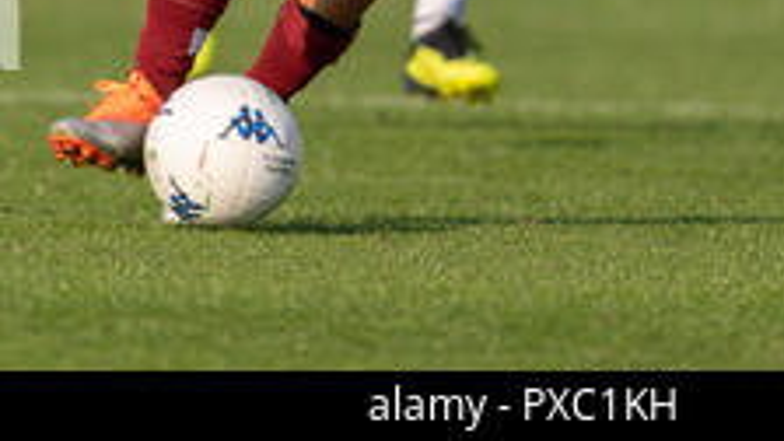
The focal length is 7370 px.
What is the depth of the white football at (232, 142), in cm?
1463.3
